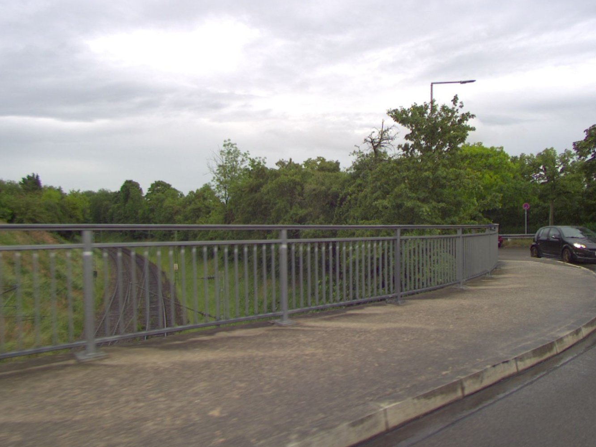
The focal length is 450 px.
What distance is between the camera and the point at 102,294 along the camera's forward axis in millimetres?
55451

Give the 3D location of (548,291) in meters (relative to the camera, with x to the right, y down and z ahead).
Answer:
(4.71, 1.24, 8.43)

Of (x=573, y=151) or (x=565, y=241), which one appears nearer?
(x=565, y=241)

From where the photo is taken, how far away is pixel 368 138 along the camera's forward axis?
2031cm

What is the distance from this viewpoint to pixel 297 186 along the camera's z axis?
28856 mm

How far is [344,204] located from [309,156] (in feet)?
159

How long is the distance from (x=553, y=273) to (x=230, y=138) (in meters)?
44.9

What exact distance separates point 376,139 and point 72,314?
32.5 metres

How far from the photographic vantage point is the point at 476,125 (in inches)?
657

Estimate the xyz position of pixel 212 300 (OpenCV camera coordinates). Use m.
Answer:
(-8.20, 7.07, 42.96)

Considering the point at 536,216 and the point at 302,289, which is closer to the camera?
the point at 302,289

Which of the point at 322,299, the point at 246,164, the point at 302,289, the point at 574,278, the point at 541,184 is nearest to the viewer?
the point at 574,278

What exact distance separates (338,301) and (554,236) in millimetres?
9109

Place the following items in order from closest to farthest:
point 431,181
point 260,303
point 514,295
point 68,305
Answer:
point 514,295
point 431,181
point 260,303
point 68,305

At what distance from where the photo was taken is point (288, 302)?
2866 cm

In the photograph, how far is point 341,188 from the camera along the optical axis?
23.0 metres

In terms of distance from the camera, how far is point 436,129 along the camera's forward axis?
50.7ft

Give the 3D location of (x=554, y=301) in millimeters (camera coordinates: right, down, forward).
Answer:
(4214, 1229, 7365)

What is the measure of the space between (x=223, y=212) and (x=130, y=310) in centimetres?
1428

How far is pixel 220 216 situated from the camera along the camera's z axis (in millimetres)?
51106

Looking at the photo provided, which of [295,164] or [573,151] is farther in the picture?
[295,164]

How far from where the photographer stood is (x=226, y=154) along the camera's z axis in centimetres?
5296

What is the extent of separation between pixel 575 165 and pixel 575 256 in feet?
55.2
